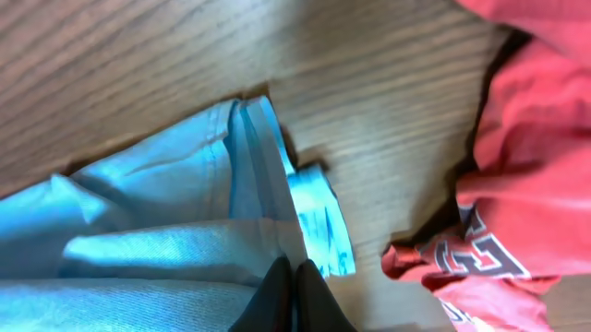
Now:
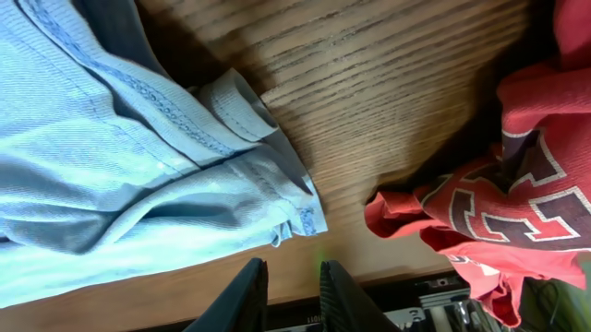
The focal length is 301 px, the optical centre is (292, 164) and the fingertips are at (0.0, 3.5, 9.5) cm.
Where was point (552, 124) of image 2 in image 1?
[480, 202]
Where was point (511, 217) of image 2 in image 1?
[464, 252]
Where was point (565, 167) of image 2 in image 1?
[485, 223]
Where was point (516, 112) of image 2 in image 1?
[462, 194]
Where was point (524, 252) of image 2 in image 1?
[496, 299]
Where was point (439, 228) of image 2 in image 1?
[434, 275]
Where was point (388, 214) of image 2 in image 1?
[397, 262]
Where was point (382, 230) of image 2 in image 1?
[393, 274]
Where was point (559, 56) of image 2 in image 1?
[478, 169]
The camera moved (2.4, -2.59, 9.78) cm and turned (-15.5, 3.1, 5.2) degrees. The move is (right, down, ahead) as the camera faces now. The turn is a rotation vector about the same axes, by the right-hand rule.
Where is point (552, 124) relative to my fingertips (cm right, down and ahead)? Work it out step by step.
In image 1: (480, 202)
Lens distortion: small
Corrected for the turn = (480, 202) rotated by (15.5, -3.1, -5.2) degrees = (459, 104)
Parallax in x = 459 - 552 = -93 px
Pixels from centre = 459 - 292 = 167 px
Depth = (focal length × move right - pixels from centre × move ahead) / parallax = (301 × 2.4 - 167 × 9.78) / (-93) = (722.4 - 1633.26) / (-93) = -910.86 / (-93) = 9.8 cm
Right of the camera ≈ 8.6 cm
Down from the camera ≈ -1.3 cm
From the fingertips = (right, down, depth) - fingertips = (8.6, -1.3, 9.8) - (0.0, 3.5, 9.5) = (8.6, -4.8, 0.3) cm
Between the fingers? no
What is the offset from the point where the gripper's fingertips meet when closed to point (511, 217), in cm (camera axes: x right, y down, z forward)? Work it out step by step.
In image 1: (464, 252)
Lens distortion: small
Corrected for the turn = (464, 252) rotated by (15.5, -3.1, -5.2) degrees = (441, 153)
Parallax in x = 441 - 511 = -70 px
Pixels from centre = 441 - 292 = 149 px
Depth = (focal length × move right - pixels from centre × move ahead) / parallax = (301 × 2.4 - 149 × 9.78) / (-70) = (722.4 - 1457.22) / (-70) = -734.82 / (-70) = 10.5 cm
Right of the camera = (x - centre x) × depth / focal length = (511 - 292) × 10.5 / 301 = 7.6 cm
Down from the camera = (y - centre y) × depth / focal length = (217 - 164) × 10.5 / 301 = 1.8 cm
From the fingertips = (right, down, depth) - fingertips = (7.6, 1.8, 10.5) - (0.0, 3.5, 9.5) = (7.6, -1.7, 1.0) cm
Between the fingers? no
